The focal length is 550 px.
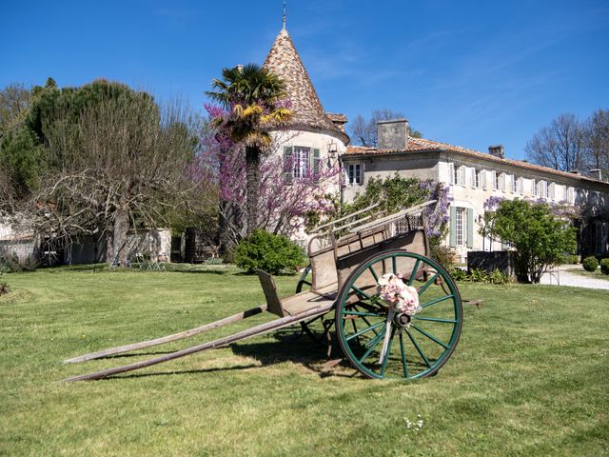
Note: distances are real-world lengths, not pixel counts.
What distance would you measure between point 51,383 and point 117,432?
1.64 metres

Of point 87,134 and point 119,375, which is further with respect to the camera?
point 87,134

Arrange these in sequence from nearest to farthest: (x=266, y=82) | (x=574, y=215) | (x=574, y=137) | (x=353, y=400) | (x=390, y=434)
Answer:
(x=390, y=434) < (x=353, y=400) < (x=266, y=82) < (x=574, y=215) < (x=574, y=137)

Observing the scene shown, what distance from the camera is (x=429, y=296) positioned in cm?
1197

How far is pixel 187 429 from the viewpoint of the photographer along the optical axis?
393 cm

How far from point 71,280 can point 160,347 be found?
1180 centimetres

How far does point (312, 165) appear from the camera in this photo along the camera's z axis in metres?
27.0

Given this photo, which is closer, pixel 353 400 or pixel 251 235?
pixel 353 400

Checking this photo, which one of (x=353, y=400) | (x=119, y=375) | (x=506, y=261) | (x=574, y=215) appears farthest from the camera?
(x=574, y=215)

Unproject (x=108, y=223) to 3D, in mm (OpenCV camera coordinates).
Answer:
(-8366, -224, 23594)

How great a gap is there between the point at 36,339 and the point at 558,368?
6382mm

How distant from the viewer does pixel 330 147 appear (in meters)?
27.8

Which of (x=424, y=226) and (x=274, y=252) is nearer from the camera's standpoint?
(x=424, y=226)

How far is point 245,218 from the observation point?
25.4 metres

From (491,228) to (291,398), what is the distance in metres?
14.9

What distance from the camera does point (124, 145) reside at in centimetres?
2148

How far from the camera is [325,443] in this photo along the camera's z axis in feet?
12.2

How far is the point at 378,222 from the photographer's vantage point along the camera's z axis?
18.2 ft

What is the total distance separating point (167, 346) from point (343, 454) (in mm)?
3795

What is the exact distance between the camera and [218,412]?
14.1 ft

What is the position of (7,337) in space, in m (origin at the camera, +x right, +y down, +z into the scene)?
(-4.02, 1.47, 7.45)

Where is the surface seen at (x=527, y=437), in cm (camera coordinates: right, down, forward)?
(154, 144, 381)

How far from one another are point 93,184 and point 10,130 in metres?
9.62
